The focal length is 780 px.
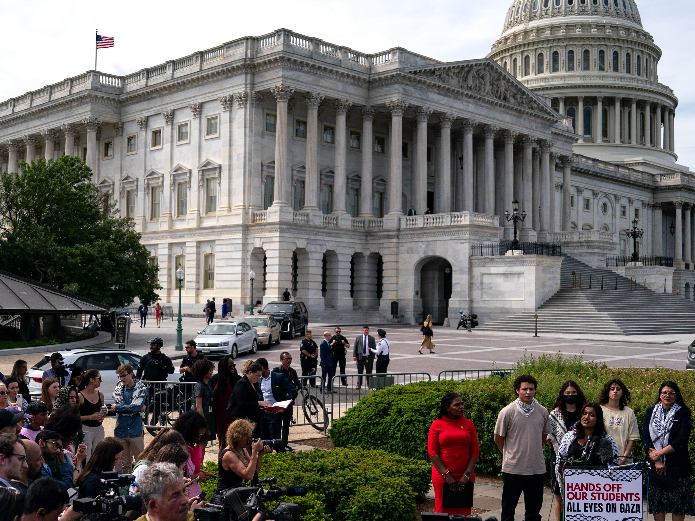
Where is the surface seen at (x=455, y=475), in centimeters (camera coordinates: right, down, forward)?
(115, 231, 838)

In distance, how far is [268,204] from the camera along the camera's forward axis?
57.4 meters

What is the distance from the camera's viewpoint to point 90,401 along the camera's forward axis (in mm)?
10998

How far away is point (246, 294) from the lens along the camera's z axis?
5454 centimetres

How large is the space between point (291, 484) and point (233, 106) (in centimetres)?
5105

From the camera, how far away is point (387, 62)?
58232 mm

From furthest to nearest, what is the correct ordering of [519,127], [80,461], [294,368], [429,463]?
[519,127] → [294,368] → [429,463] → [80,461]

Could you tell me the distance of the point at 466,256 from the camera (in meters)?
52.8

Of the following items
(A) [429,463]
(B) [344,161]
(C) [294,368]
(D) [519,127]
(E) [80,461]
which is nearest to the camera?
(E) [80,461]

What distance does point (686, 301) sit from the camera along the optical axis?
57.4 metres

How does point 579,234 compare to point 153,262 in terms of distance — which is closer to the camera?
point 153,262

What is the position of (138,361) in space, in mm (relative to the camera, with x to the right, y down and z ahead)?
(-5602, 2716, 20624)

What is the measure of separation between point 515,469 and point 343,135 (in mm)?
49984

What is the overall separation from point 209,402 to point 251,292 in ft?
138

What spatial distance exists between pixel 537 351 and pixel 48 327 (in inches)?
948

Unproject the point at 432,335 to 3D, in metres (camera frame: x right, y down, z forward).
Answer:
(4.50, 4.00, 41.83)

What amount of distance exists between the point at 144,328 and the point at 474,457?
43789mm

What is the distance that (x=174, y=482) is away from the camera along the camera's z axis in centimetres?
486

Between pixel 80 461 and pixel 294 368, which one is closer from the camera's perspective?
pixel 80 461

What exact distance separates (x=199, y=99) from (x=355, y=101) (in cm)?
1171

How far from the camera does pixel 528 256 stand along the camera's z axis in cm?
5029

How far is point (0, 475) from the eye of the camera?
18.5 ft

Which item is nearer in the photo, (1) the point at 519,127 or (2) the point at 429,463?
(2) the point at 429,463
